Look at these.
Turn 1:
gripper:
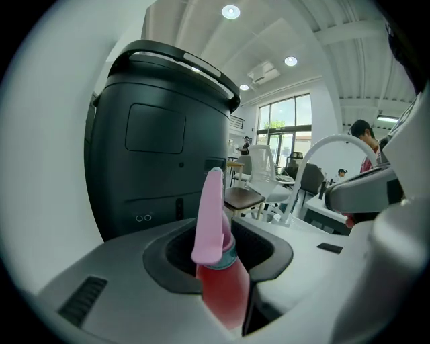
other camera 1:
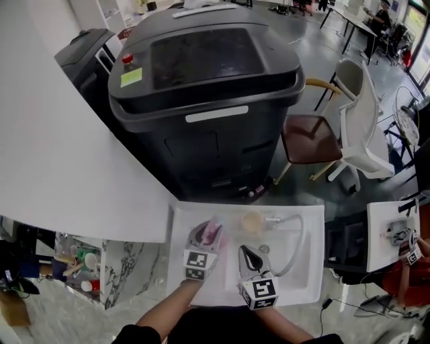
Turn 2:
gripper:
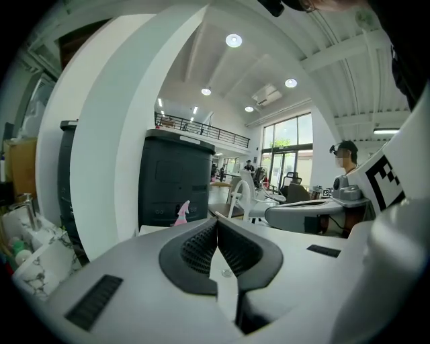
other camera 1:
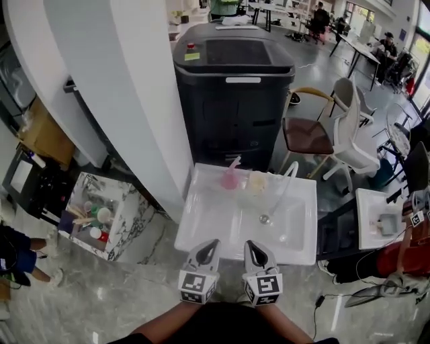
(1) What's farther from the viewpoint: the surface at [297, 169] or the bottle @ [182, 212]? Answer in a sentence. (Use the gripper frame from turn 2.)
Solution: Ranking the surface at [297, 169] and the bottle @ [182, 212] by depth, the farther comes out as the surface at [297, 169].
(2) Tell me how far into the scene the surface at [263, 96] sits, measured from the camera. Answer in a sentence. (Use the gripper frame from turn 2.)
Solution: The distance between the lens and the surface at [263, 96] is 400.9 cm.
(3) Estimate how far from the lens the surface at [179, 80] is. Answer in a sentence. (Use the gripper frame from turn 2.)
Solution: Measured from the camera, the surface at [179, 80] is 406.3 cm away.
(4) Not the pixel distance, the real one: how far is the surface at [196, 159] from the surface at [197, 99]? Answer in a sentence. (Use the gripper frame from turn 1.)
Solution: The actual distance between the surface at [196, 159] and the surface at [197, 99] is close to 19.8 cm.
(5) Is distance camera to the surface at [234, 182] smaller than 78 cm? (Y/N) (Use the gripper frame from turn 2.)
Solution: N.
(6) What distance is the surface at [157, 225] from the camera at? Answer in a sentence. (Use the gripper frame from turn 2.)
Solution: The surface at [157, 225] lies at roughly 55.4 cm from the camera.
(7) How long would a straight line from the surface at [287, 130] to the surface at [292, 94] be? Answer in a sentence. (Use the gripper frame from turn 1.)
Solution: The Euclidean distance from the surface at [287, 130] to the surface at [292, 94] measures 178.1 cm.
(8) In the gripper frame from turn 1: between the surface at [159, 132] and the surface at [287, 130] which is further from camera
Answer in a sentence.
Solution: In terms of distance to the camera, between the surface at [159, 132] and the surface at [287, 130] the larger belongs to the surface at [287, 130].
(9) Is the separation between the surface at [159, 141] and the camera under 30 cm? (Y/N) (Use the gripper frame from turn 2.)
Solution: N.
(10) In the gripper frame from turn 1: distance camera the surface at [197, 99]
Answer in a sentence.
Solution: The z-distance from the camera to the surface at [197, 99] is 28.6 cm.
